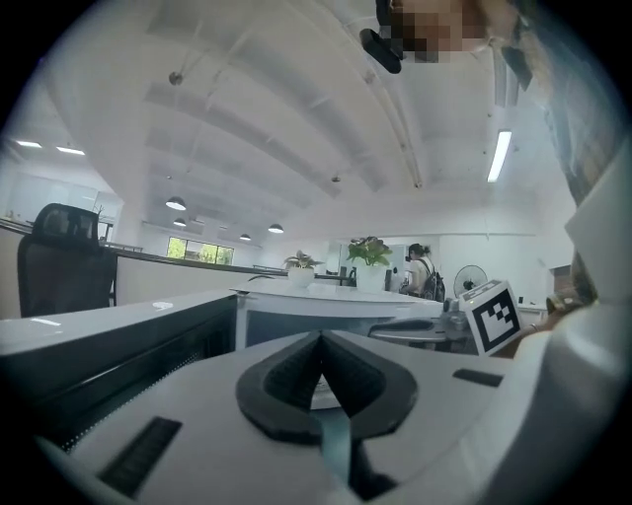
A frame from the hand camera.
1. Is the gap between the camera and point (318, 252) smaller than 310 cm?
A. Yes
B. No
B
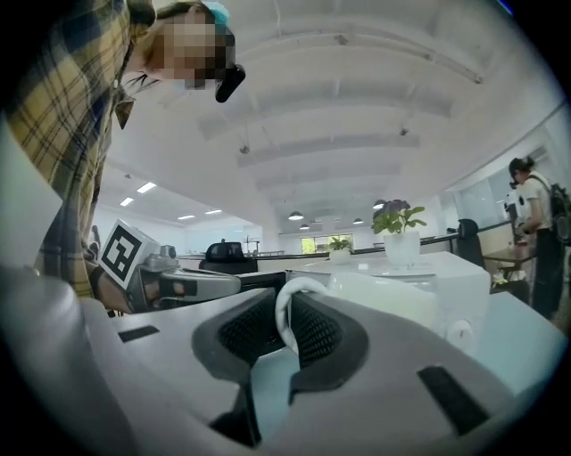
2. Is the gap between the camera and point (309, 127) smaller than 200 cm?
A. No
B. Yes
A
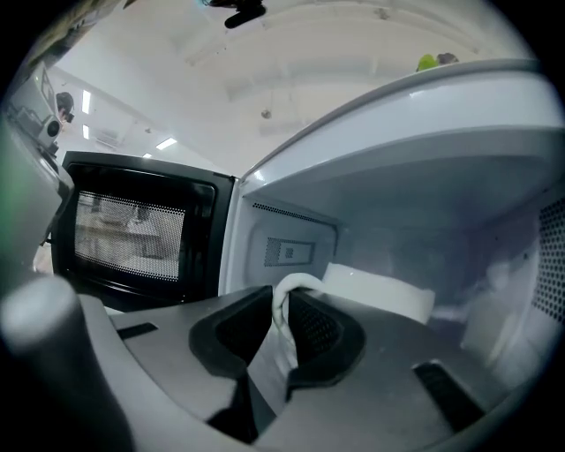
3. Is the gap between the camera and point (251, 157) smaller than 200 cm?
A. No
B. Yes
A
